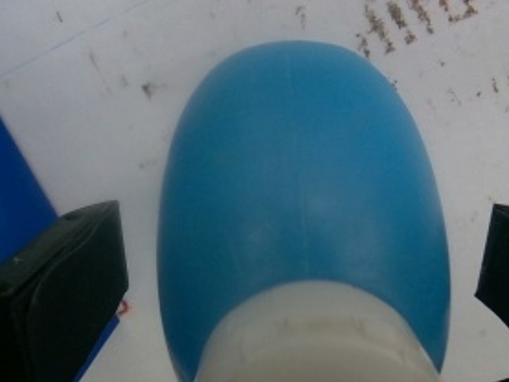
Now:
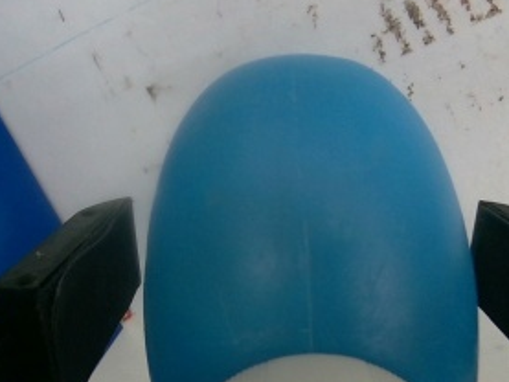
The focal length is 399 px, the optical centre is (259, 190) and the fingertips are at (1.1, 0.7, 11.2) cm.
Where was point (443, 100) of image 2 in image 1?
[425, 95]
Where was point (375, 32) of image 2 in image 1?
[360, 31]
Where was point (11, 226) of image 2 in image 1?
[11, 220]
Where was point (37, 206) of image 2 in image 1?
[36, 201]
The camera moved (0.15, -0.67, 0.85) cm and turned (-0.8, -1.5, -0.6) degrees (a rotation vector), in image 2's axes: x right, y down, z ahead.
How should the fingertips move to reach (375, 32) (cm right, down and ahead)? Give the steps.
Match in image 1: (360, 31)
Lens distortion: small
Corrected for the turn = (360, 31) rotated by (0.8, 1.5, 0.6) degrees = (374, 24)
Disparity in y = 24 - 32 = -8 px, too small to triangulate
Depth ~ 19.4 cm
Right of the camera = (x - centre x) * depth / focal length = (375 - 259) * 19.4 / 399 = 5.6 cm
Down from the camera = (y - centre y) * depth / focal length = (32 - 190) * 19.4 / 399 = -7.7 cm
From the fingertips = (right, down, depth) - fingertips = (5.6, -7.7, 19.4) - (1.1, 0.7, 11.2) = (4.5, -8.4, 8.2) cm
Between the fingers? no
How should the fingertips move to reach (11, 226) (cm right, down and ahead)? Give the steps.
Match in image 1: (11, 220)
Lens distortion: small
Corrected for the turn = (11, 220) rotated by (0.8, 1.5, 0.6) degrees = (25, 211)
Disparity in y = 211 - 226 = -15 px
Pixels from centre = 211 - 190 = 21 px
Depth = (focal length * move down - pixels from centre * move ahead) / disparity = (399 * (-0.67) - 21 * 0.85) / (-15) = (-267.33 - 17.85) / (-15) = -285.18 / (-15) = 19.0 cm
Right of the camera = (x - centre x) * depth / focal length = (11 - 259) * 19.0 / 399 = -11.8 cm
Down from the camera = (y - centre y) * depth / focal length = (226 - 190) * 19.0 / 399 = 1.7 cm
From the fingertips = (right, down, depth) - fingertips = (-11.8, 1.7, 19.0) - (1.1, 0.7, 11.2) = (-12.9, 1.0, 7.8) cm
Between the fingers? no
